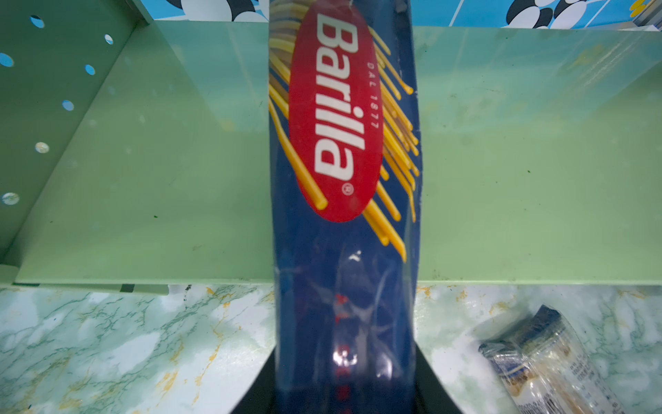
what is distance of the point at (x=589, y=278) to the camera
The camera is 5 inches from the point at (x=589, y=278).
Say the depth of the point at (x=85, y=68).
Estimated at 6 inches.
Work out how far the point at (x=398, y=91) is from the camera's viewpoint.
Roughly 3 inches.
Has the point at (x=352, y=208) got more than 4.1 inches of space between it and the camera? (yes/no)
No.
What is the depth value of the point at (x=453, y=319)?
It's roughly 9 inches from the lens.
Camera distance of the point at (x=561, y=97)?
The depth is 7 inches.
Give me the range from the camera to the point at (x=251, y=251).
That's 5 inches.
